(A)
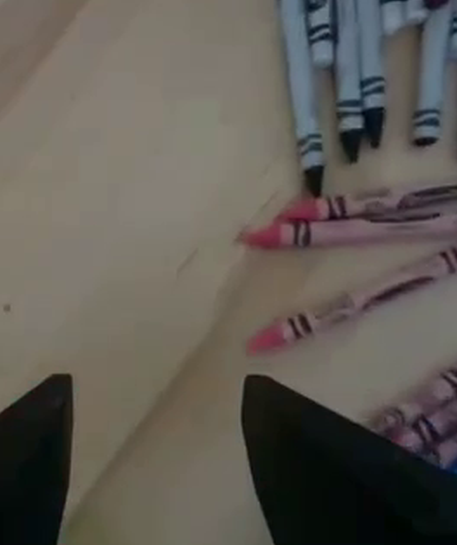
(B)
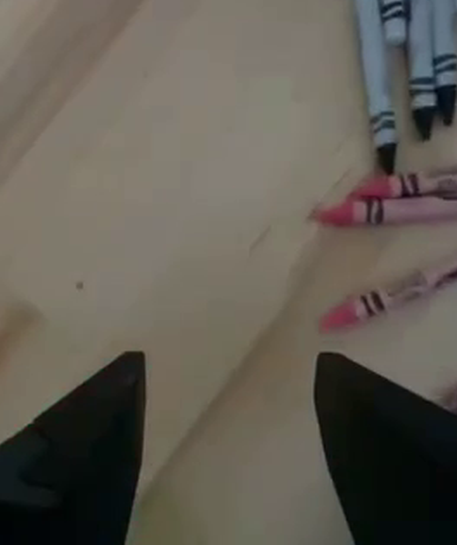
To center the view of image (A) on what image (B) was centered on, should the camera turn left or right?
left
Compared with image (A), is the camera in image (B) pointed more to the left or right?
left
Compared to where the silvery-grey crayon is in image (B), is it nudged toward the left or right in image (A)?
left
